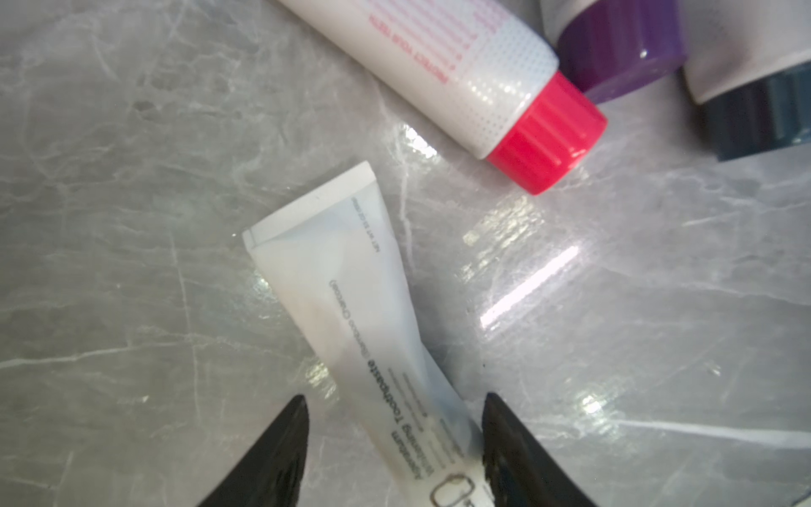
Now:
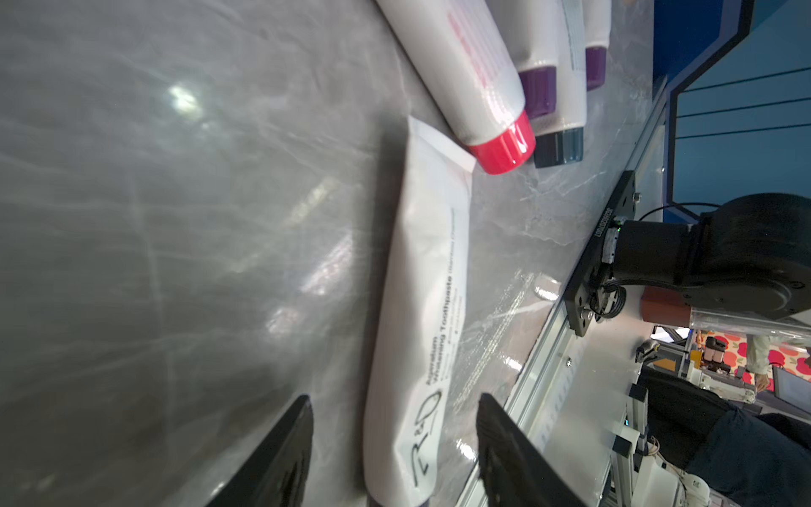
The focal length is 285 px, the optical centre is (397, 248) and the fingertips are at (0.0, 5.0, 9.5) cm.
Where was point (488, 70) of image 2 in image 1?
[444, 58]
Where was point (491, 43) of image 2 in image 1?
[448, 17]
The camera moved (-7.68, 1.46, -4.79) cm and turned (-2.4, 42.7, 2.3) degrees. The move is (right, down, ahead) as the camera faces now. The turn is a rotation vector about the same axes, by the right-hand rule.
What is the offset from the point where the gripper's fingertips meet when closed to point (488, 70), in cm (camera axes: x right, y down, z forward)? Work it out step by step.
Same point in image 1: (444, 58)
Lens distortion: small
Without the rotation = (444, 58) rotated by (2.4, -42.7, -2.3) degrees = (196, 3)
Disparity in x = 196 - 488 = -292 px
Pixels from centre = 196 - 397 = -201 px
Depth = (focal length · move right - pixels from centre · move ahead) / disparity = (285 · (-7.68) - (-201) · (-4.79)) / (-292) = (-2188.8 - 962.79) / (-292) = -3151.59 / (-292) = 10.8 cm
Right of the camera ≈ 3.5 cm
Down from the camera ≈ -6.4 cm
From the fingertips = (right, down, depth) - fingertips = (3.5, -6.4, 10.8) - (0.0, 5.0, 9.5) = (3.5, -11.4, 1.3) cm
Between the fingers? no
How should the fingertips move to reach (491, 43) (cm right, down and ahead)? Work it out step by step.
Same point in image 1: (448, 17)
Lens distortion: small
Without the rotation = (448, 17) rotated by (2.4, -42.7, -2.3) degrees = (199, -47)
Disparity in x = 199 - 491 = -292 px
Pixels from centre = 199 - 397 = -198 px
Depth = (focal length · move right - pixels from centre · move ahead) / disparity = (285 · (-7.68) - (-198) · (-4.79)) / (-292) = (-2188.8 - 948.42) / (-292) = -3137.22 / (-292) = 10.7 cm
Right of the camera ≈ 3.6 cm
Down from the camera ≈ -7.2 cm
From the fingertips = (right, down, depth) - fingertips = (3.6, -7.2, 10.7) - (0.0, 5.0, 9.5) = (3.6, -12.2, 1.2) cm
Between the fingers? no
